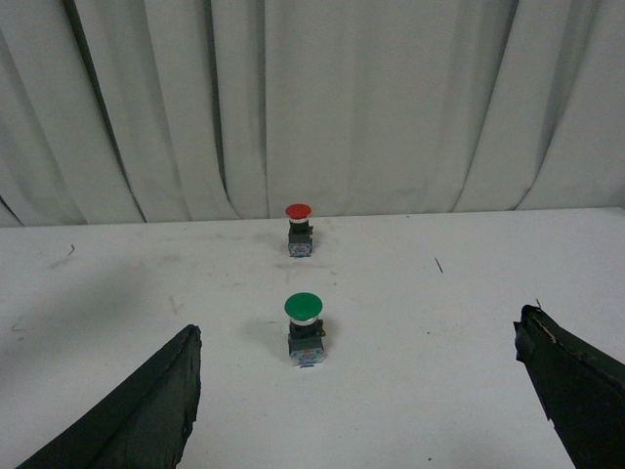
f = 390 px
If the lens is focused on the red-capped button at x=298, y=210, should I tell the photographer to turn the focus farther or nearer to sharpen the green button at x=303, y=307? Answer: nearer
Is the claim 'the red-capped button at x=298, y=210 is nearer the camera than the green button at x=303, y=307' true? Answer: no
